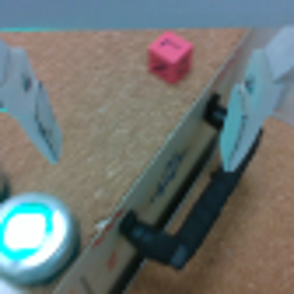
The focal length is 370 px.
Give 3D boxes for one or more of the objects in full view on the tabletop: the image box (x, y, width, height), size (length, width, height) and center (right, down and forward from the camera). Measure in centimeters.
- red cube: [147, 32, 45, 52]; [3.9, 3.5, 3.7]; [2.6, -9.5, 40.2] cm

